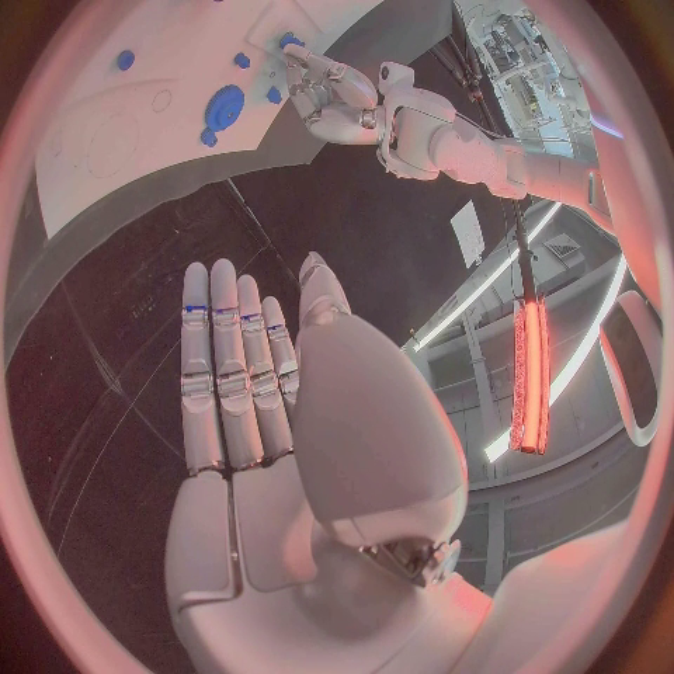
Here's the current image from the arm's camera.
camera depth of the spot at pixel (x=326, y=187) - 87.8 centimeters
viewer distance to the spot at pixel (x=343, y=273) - 105.5 centimeters
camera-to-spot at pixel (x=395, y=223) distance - 96.6 centimeters
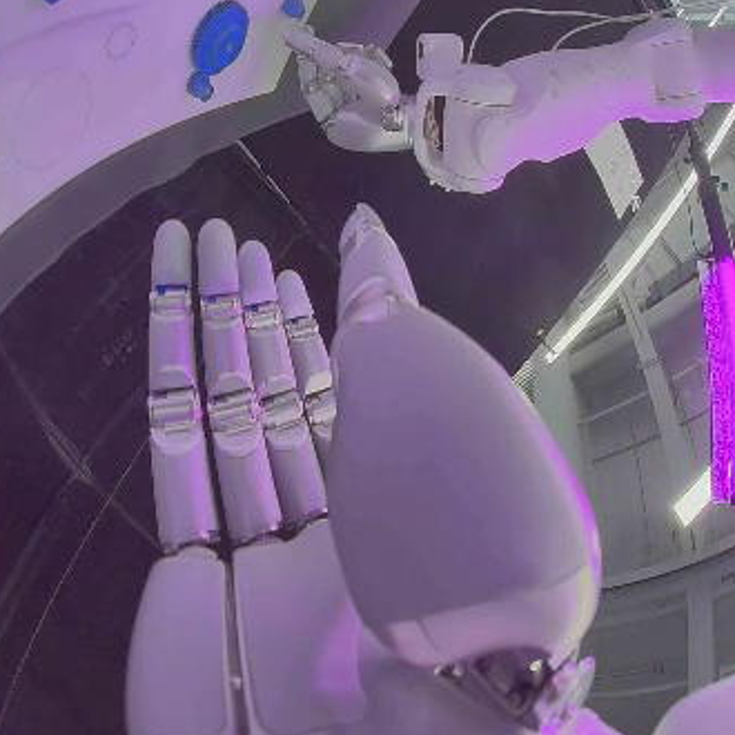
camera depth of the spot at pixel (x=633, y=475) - 206.1 centimeters
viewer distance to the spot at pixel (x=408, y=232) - 100.2 centimeters
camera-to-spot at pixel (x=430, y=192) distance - 93.6 centimeters
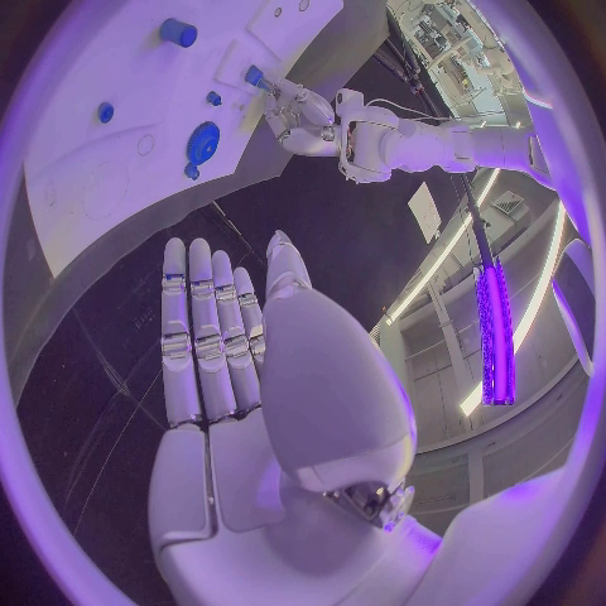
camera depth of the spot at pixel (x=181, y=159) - 18.4 centimeters
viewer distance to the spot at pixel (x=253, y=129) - 28.7 centimeters
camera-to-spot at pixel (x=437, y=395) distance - 204.1 centimeters
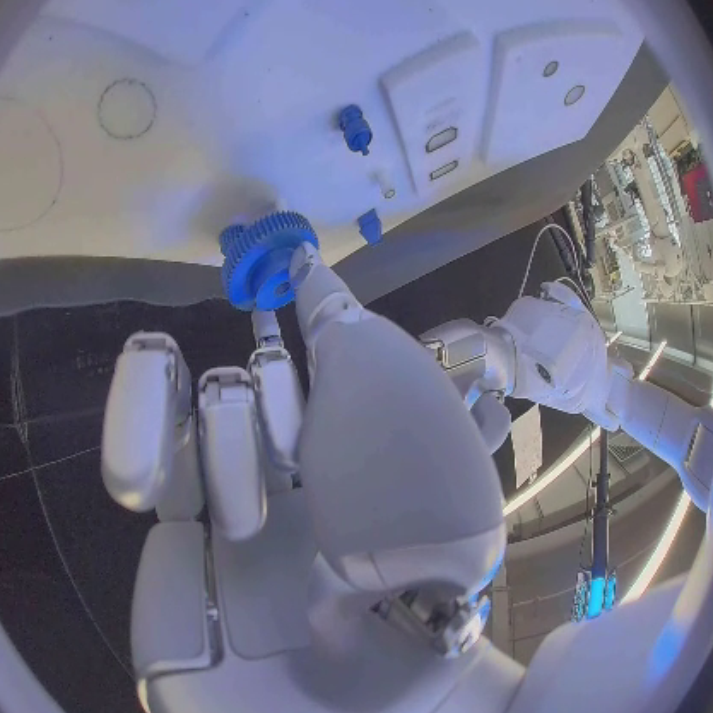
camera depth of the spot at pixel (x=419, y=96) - 9.2 centimeters
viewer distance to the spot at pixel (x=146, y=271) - 11.8 centimeters
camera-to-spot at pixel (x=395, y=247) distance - 33.0 centimeters
